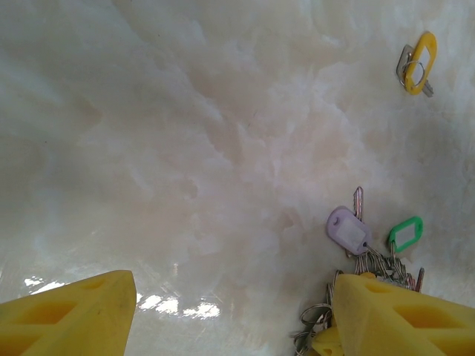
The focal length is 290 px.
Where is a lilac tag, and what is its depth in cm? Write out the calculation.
Pixel: (345, 229)
Edge pixels: (337, 243), (359, 220)
Span in pixels = √((359 − 337)² + (243 − 220)²) = 32 px
True span ≈ 2.4 cm
Distance from the camera = focal length × true span / span in pixels = 290 × 2.4 / 32 = 21.8 cm
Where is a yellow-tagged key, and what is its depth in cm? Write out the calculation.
Pixel: (424, 53)
Edge pixels: (410, 93), (432, 33)
Span in pixels = √((432 − 410)² + (93 − 33)²) = 64 px
True span ≈ 4.7 cm
Distance from the camera = focal length × true span / span in pixels = 290 × 4.7 / 64 = 21.3 cm
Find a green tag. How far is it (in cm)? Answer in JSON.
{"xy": [404, 233], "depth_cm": 24.4}
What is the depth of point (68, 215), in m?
0.12
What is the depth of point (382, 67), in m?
0.19
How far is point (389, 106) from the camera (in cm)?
20.5
